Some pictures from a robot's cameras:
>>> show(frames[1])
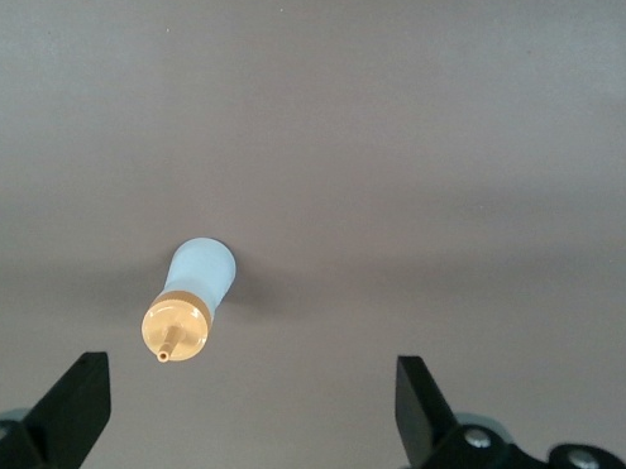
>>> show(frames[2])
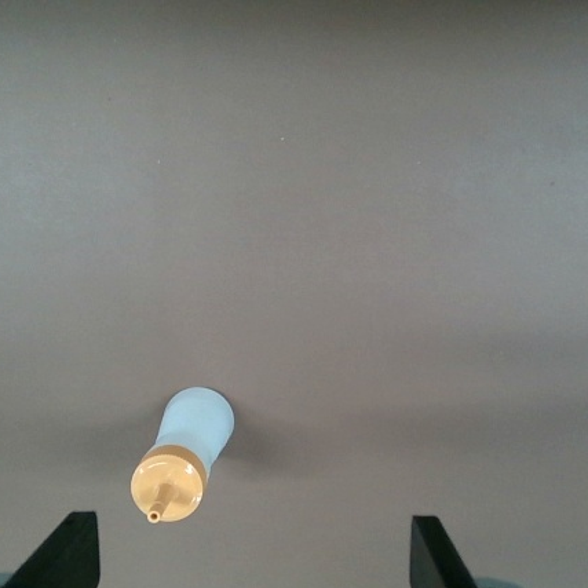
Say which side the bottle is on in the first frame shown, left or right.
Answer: left
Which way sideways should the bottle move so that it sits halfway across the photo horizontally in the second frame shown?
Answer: right
